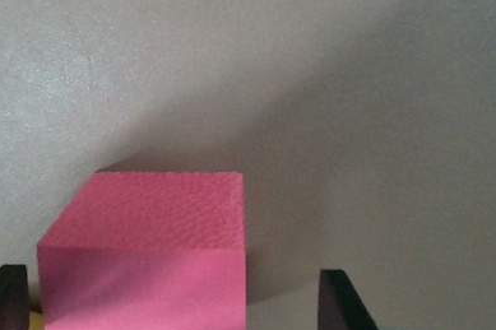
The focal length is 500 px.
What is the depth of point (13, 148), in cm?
19.6
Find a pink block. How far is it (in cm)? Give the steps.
Pixel: (143, 270)
Edge pixels: (41, 289), (245, 289)
Apparent size = 245 − 41 = 204 px
Physical size ≈ 5.7 cm
Depth = focal length × physical size ÷ apparent size = 500 × 5.7 ÷ 204 = 14.0 cm
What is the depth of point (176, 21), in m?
0.184
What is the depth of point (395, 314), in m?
0.205
